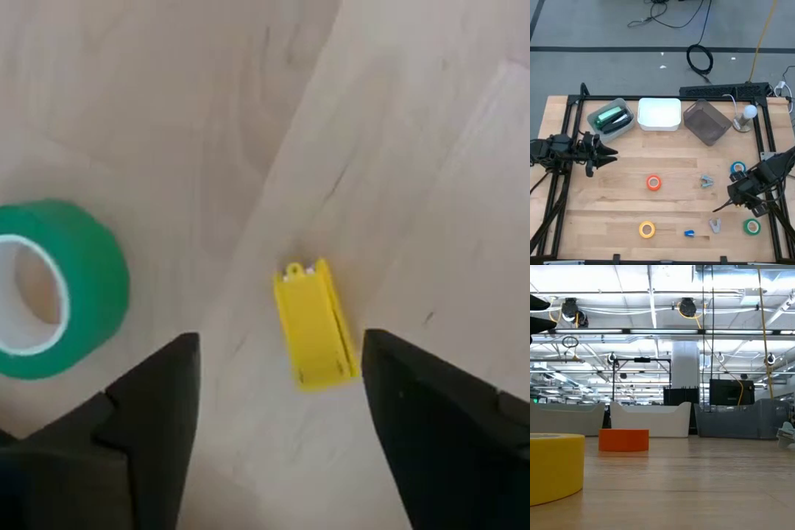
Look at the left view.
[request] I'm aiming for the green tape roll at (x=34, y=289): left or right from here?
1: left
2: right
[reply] 1
